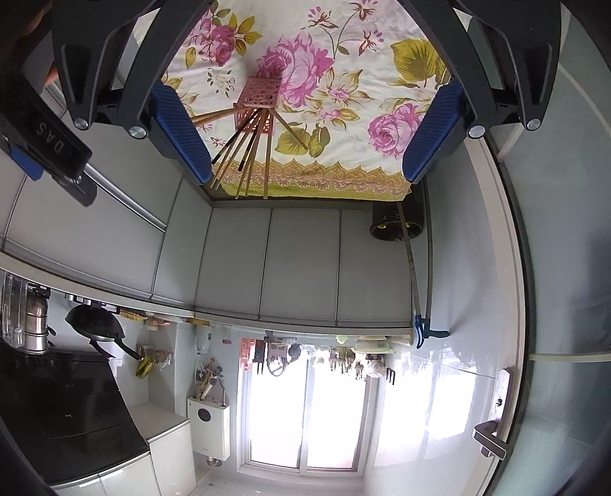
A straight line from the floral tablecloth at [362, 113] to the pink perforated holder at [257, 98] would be 0.8 feet long.
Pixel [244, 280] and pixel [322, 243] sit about 1.6 feet from each other.
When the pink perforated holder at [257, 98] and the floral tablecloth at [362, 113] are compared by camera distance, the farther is the floral tablecloth.
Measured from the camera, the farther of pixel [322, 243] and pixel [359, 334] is pixel [322, 243].
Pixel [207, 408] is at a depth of 4.5 feet.
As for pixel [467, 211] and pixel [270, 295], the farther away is pixel [270, 295].
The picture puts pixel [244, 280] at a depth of 4.1 feet.
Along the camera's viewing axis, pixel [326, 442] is 4.8 feet out.
